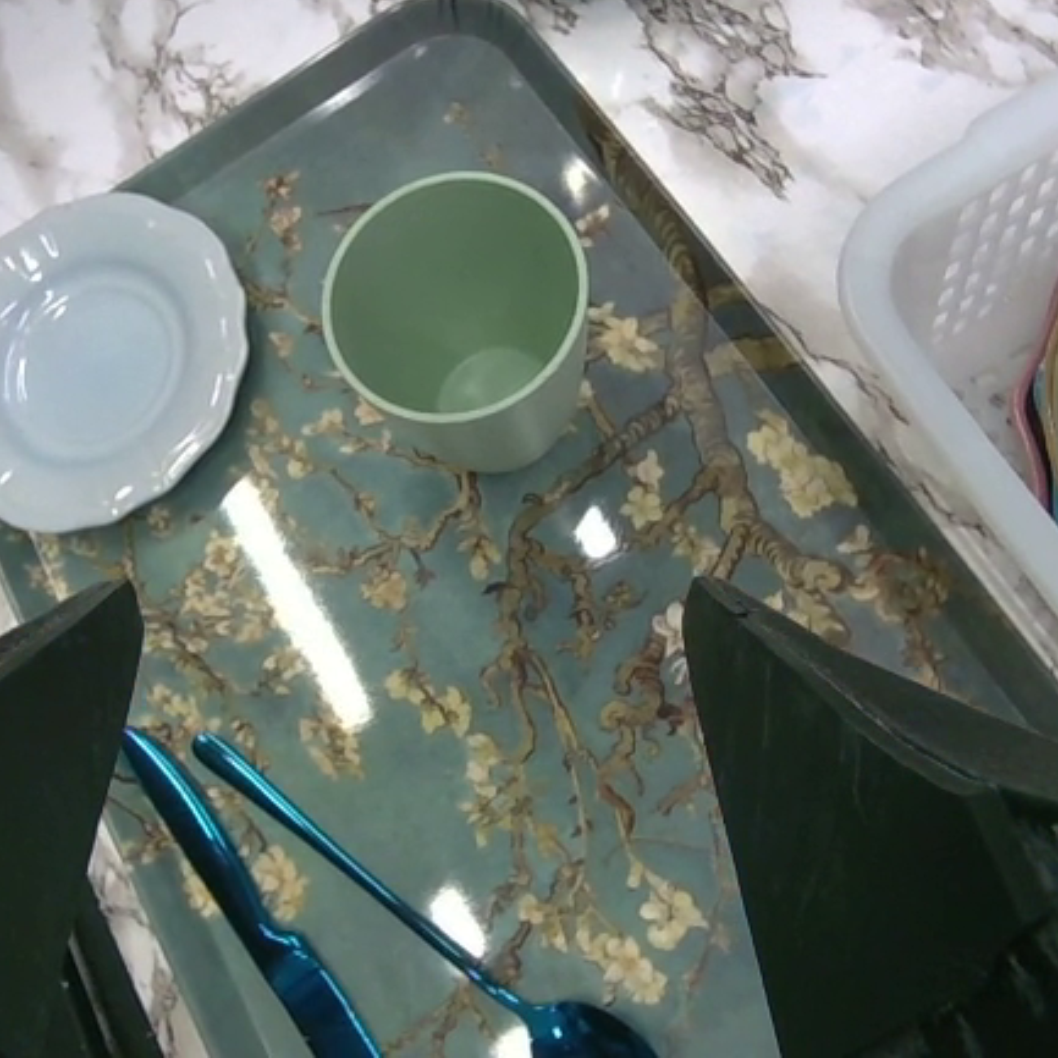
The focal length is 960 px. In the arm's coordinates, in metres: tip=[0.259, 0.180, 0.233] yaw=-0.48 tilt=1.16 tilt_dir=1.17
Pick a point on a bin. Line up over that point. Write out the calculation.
Bin: at (1027, 179)
Where the gripper would land: (527, 690)
Gap right in the picture ≈ 0.159 m
Gap up in the picture ≈ 0.138 m
Picture right, in the arm's axes = (cos(yaw), sin(yaw)) = (cos(-0.48), sin(-0.48)) = (0.887, -0.462)
Picture up, in the arm's axes = (-sin(yaw), cos(yaw)) = (0.462, 0.887)
Move = gap right × picture right + gap up × picture up = 0.159 × (0.887, -0.462) + 0.138 × (0.462, 0.887) = (0.205, 0.049) m
Goal = tip + move = (0.259, 0.180) + (0.205, 0.049) = (0.464, 0.229) m
Distance to move = √(0.205² + 0.049²) = 0.211 m
Lined up to begin with (within 0.02 m)? 0.211 ≥ 0.02, so no
